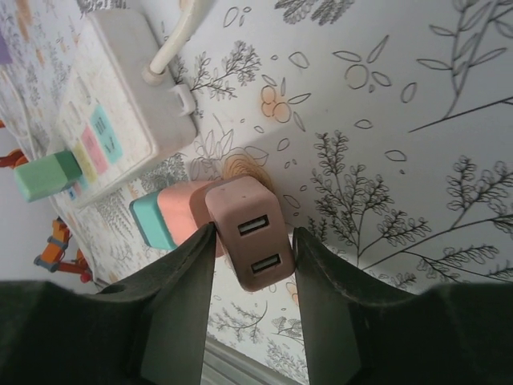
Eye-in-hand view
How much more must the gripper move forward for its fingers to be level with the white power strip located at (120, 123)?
6.3 centimetres
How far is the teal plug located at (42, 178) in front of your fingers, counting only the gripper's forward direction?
10.0 centimetres
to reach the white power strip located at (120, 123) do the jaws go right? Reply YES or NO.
NO
